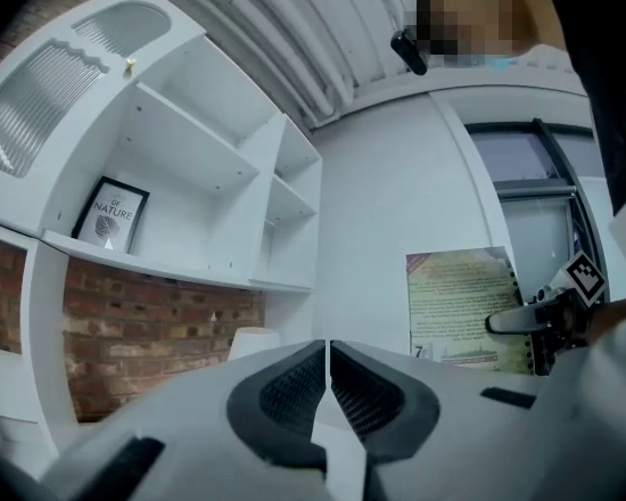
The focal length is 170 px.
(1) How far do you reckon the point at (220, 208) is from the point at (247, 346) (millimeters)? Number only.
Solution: 452
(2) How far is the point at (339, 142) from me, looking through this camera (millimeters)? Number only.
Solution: 1250
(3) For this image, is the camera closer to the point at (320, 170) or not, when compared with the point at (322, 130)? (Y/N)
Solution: Y
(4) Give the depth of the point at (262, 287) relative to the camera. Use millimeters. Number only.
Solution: 417
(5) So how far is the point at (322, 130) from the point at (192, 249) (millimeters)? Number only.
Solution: 1554
